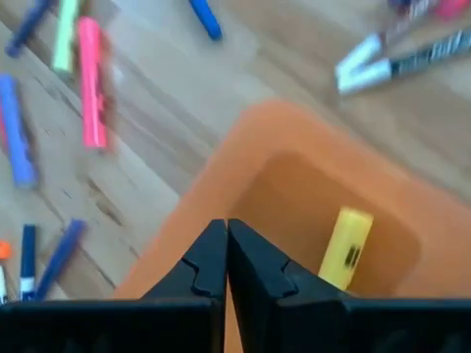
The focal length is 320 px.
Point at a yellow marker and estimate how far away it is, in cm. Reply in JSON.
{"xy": [354, 221], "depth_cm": 17.9}
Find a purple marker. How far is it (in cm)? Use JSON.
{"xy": [23, 168], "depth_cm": 28.6}
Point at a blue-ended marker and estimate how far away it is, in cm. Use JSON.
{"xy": [76, 228], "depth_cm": 26.7}
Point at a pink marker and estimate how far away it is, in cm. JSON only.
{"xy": [88, 29], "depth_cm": 27.9}
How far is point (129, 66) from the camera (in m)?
0.276
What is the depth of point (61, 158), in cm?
29.0
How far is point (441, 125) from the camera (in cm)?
18.6
